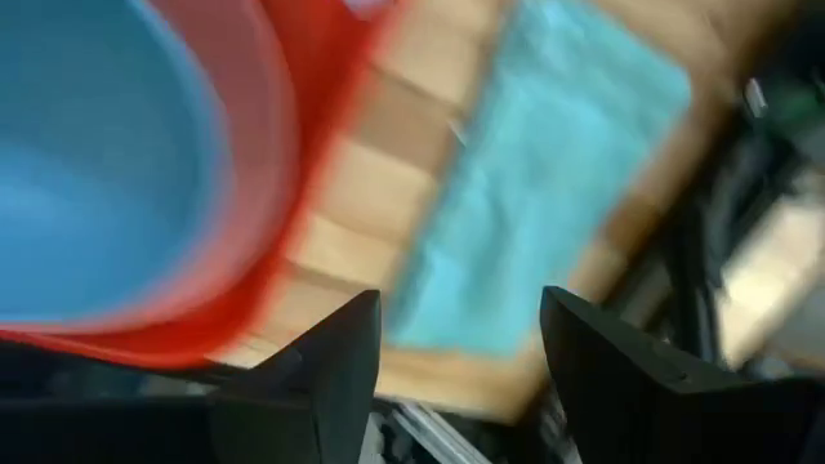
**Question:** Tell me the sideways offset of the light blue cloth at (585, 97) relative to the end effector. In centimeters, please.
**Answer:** 8.9 cm to the right

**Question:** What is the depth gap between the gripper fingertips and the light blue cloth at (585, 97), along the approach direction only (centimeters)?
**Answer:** 16.7 cm

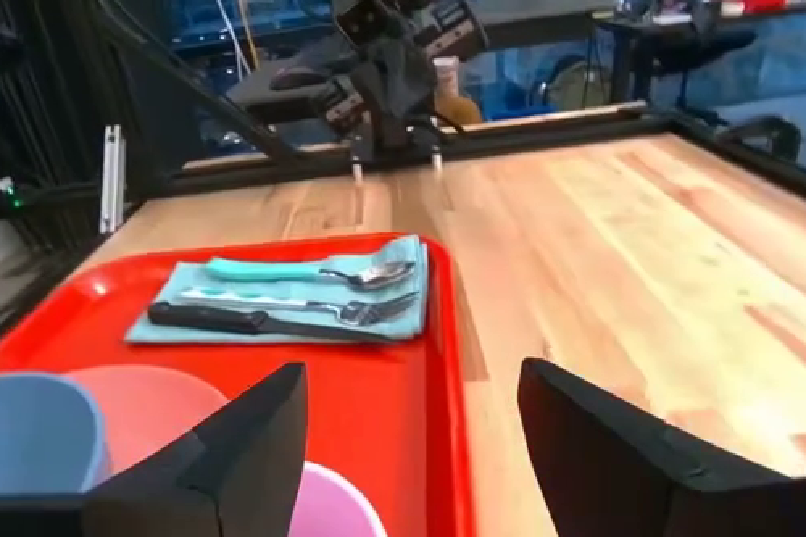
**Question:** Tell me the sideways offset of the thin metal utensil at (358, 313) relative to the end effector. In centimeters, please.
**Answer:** 1.5 cm to the left

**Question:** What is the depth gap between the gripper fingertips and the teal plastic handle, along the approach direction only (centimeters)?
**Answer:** 35.2 cm

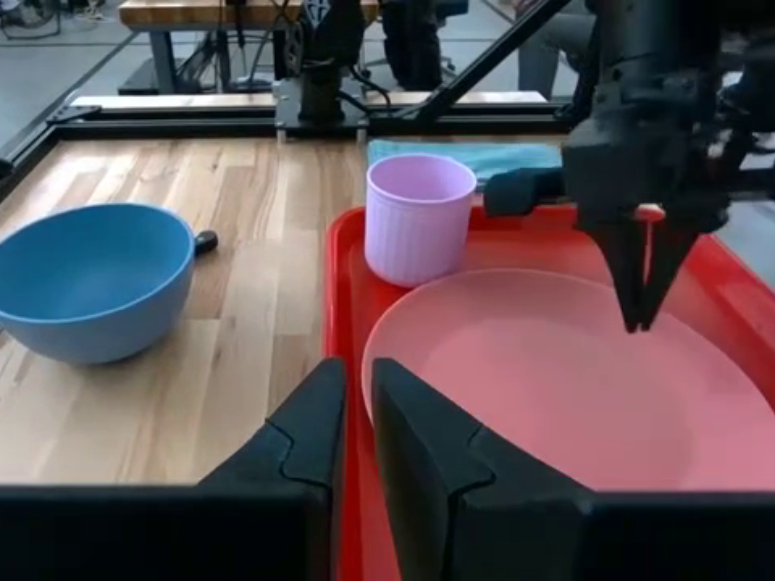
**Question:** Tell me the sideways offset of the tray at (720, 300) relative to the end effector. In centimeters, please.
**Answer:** 31.8 cm to the right

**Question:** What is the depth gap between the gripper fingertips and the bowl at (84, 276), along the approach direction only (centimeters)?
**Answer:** 31.8 cm

